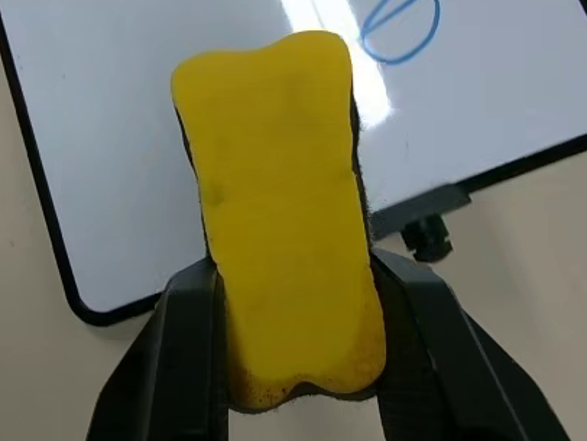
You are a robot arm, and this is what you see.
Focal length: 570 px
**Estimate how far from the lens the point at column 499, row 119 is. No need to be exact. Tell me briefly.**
Estimated at 19 centimeters.

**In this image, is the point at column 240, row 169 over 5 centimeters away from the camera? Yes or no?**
yes

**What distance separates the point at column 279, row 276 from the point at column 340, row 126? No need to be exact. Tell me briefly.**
My estimate is 3 centimeters.

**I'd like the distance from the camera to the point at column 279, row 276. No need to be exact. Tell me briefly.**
It's 9 centimeters away.

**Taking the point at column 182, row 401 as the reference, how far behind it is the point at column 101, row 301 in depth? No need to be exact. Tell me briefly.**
The point at column 101, row 301 is 14 centimeters farther back.

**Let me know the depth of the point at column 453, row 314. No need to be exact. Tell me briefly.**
Its depth is about 8 centimeters.

